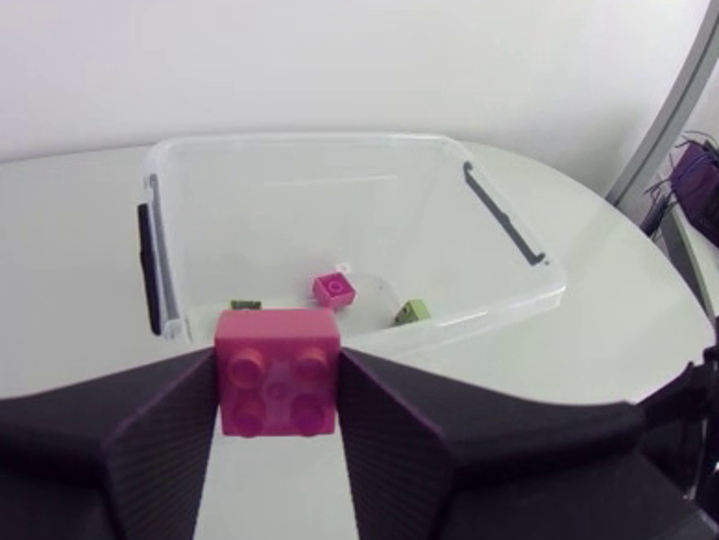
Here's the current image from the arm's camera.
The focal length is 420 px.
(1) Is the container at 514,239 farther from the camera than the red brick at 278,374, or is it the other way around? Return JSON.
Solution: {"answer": "container"}
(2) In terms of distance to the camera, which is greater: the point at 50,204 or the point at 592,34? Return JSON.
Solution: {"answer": "point at 592,34"}
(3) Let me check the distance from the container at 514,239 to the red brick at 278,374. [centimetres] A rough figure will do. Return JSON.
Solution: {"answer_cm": 29}
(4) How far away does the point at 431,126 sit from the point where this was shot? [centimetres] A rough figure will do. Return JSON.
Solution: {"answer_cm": 76}
